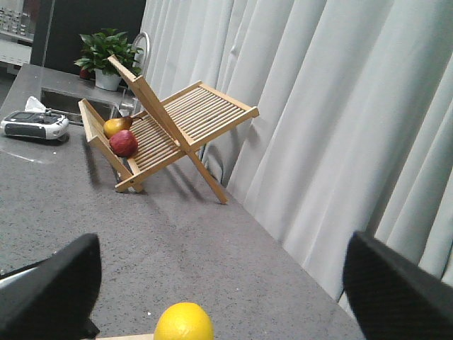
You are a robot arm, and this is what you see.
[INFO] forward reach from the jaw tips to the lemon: 0.190 metres
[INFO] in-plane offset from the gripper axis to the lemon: 0.044 metres left / 0.218 metres down
